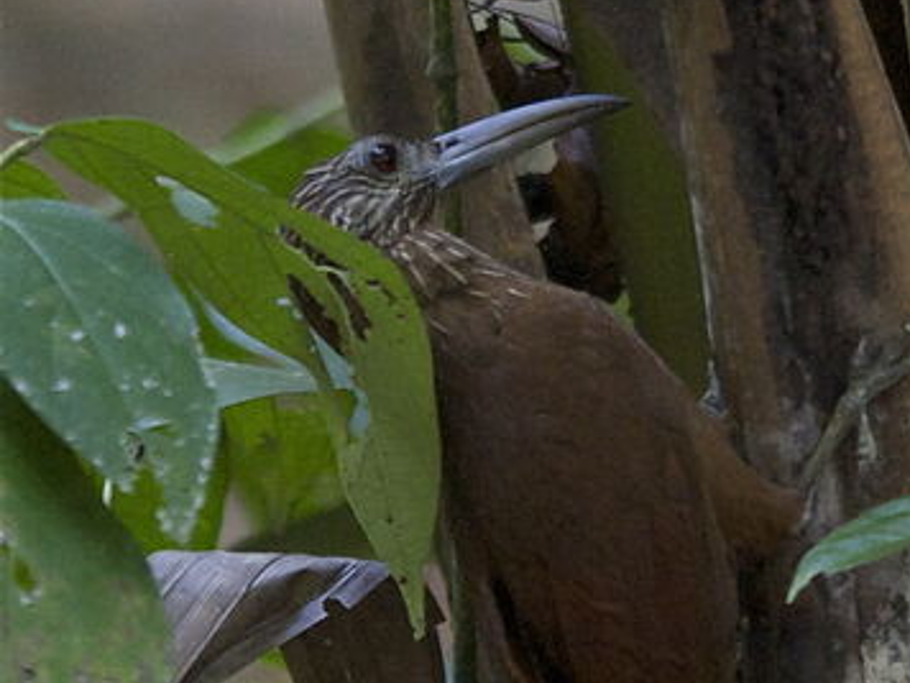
Tell me the distance from the camera to the bird located at <601, 556>. 93.6cm
Distance, the green leaf located at <264, 305> to the bird located at <601, 556>? 20.8cm
how far away is the green leaf located at <264, 305> from the camera in this shot 75.0cm
